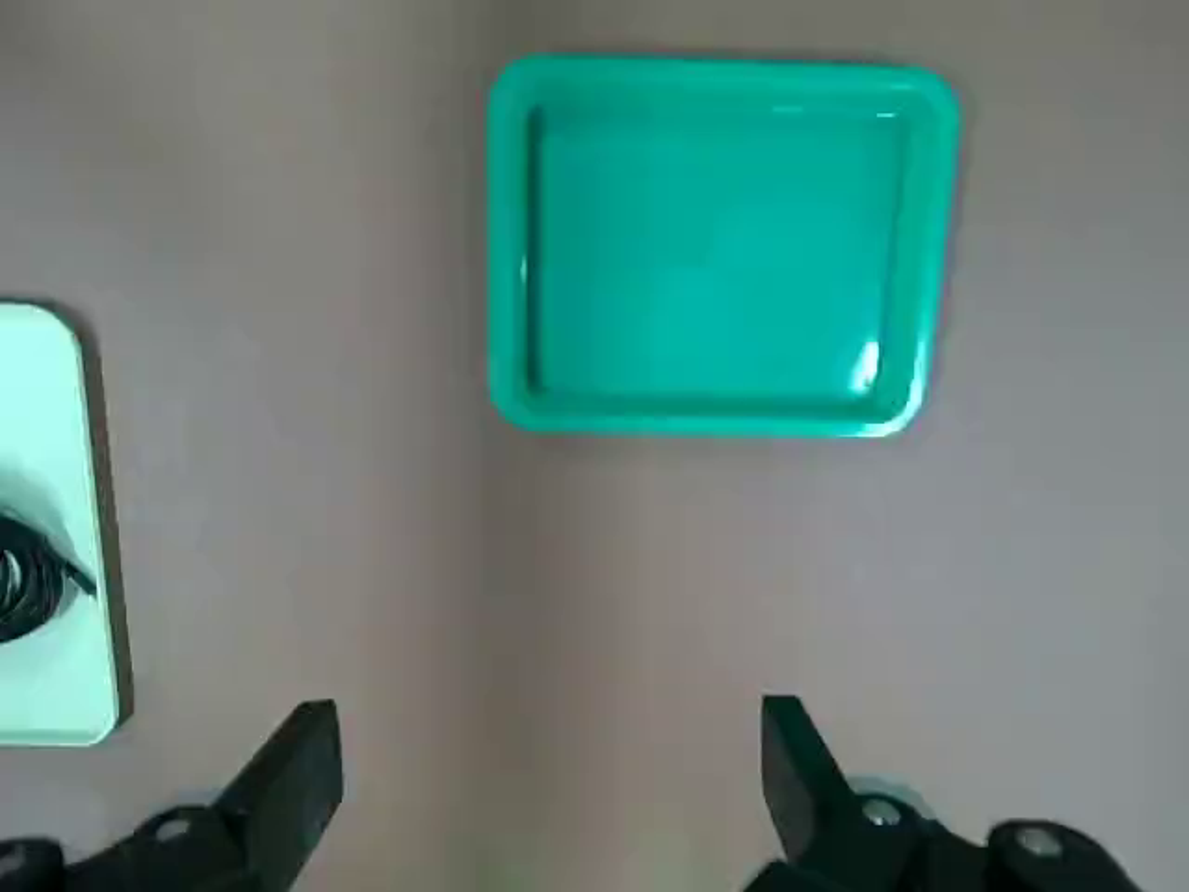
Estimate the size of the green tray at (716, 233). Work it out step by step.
Actual size ≈ 33.9 cm
Edges: (489, 242), (944, 250)
Size in the image = √((944 − 489)² + (250 − 242)²) = 455 px
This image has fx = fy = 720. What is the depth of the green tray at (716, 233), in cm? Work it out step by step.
Distance = focal length × actual size / size in the image = 720 × 33.9 / 455 = 53.6 cm
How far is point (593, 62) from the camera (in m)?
0.492
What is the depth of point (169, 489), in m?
0.587
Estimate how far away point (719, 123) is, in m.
0.528
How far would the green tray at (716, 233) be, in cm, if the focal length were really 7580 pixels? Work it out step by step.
Distance = focal length × actual size / size in the image = 7580 × 33.9 / 455 = 564.8 cm
